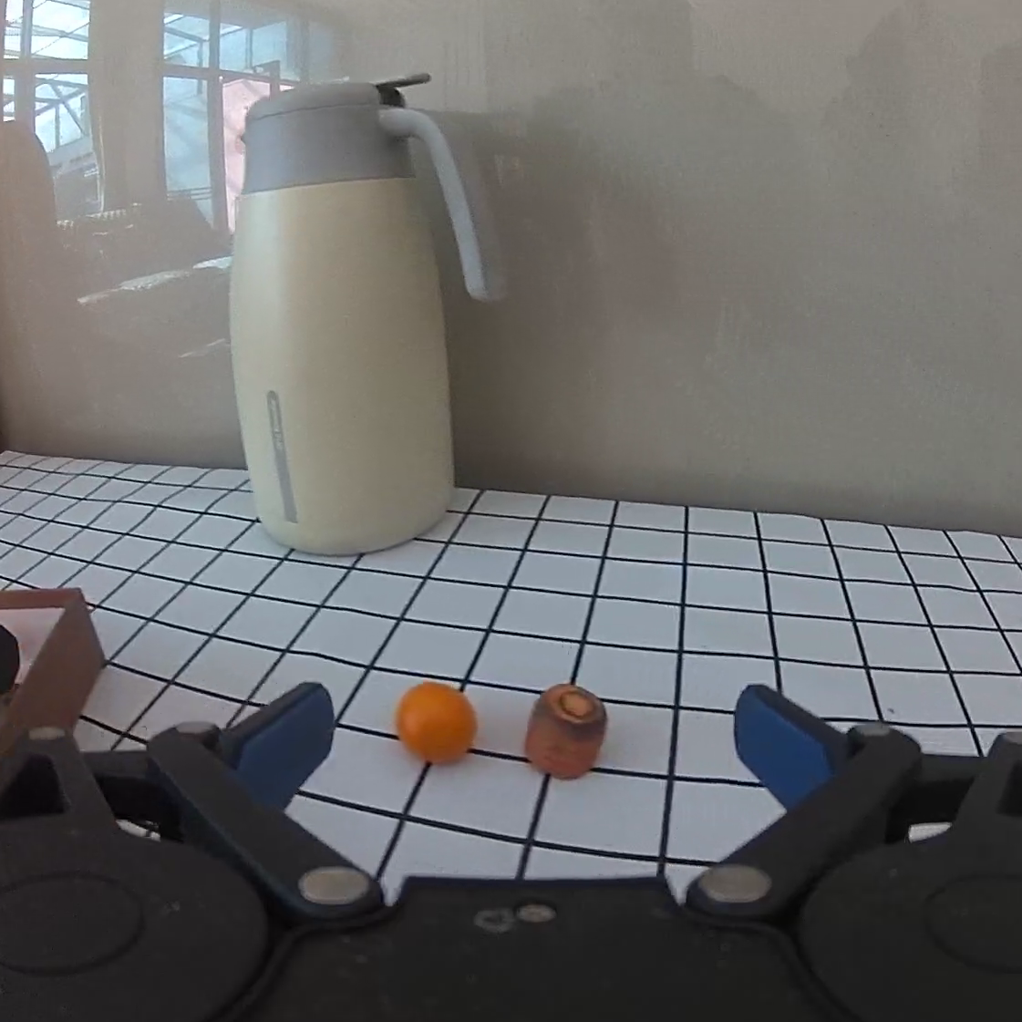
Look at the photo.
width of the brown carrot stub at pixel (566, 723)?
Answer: Looks like 2.8 cm.
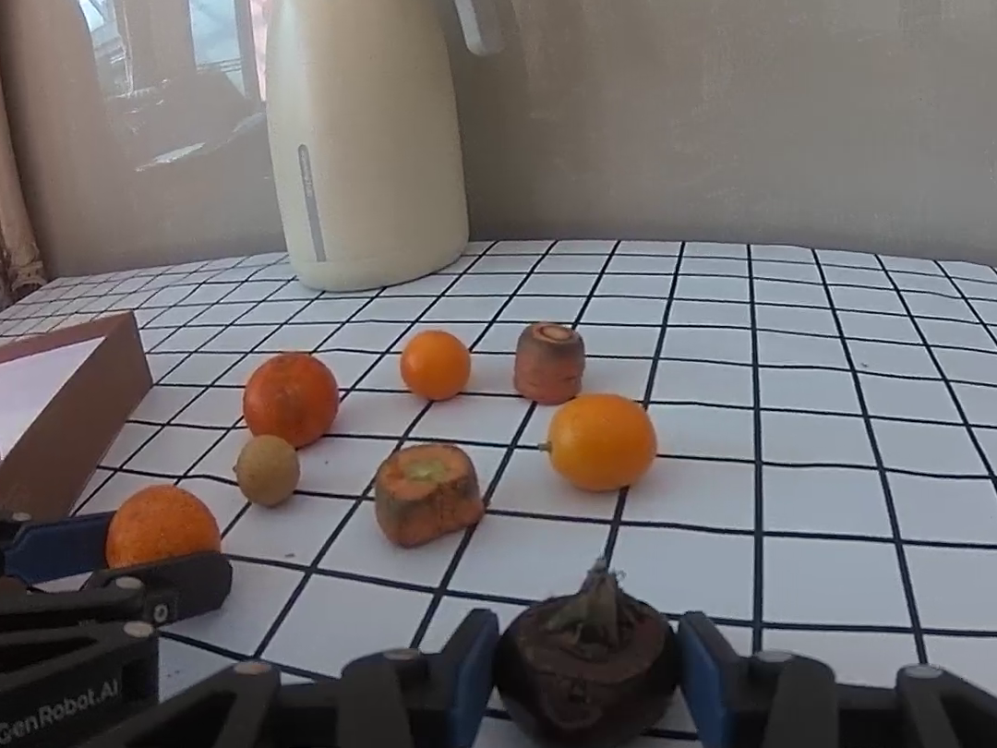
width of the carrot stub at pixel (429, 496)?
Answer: Looks like 3.4 cm.
